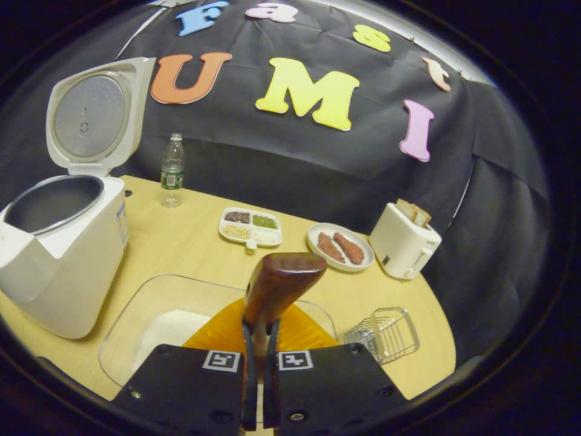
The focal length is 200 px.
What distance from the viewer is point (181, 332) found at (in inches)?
7.54

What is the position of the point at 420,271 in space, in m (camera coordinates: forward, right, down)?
(0.537, 0.461, 0.199)

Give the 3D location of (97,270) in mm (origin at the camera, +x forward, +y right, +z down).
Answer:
(142, -237, 75)

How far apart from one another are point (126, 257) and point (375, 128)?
35.78 inches

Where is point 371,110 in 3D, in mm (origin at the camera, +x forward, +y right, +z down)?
(615, 344, -477)

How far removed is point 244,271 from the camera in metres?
0.362

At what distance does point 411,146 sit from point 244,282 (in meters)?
0.857

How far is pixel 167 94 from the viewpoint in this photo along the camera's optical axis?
488 millimetres

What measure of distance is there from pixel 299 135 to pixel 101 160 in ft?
2.015

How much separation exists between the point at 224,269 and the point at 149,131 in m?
0.693

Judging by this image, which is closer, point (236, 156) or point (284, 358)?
point (284, 358)

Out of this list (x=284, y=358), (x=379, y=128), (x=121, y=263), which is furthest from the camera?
(x=379, y=128)

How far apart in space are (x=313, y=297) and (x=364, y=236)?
1.345 feet

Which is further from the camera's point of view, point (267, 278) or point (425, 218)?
point (425, 218)

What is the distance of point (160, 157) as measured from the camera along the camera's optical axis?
23.87 inches

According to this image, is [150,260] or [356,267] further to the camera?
[356,267]

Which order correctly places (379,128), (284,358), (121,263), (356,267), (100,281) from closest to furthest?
(284,358) → (100,281) → (121,263) → (356,267) → (379,128)

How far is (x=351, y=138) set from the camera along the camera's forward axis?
0.661m

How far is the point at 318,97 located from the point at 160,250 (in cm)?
75.1

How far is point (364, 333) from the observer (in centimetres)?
22.3

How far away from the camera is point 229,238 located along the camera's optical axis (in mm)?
432

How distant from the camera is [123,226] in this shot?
9.26 inches

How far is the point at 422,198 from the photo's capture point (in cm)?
77.1
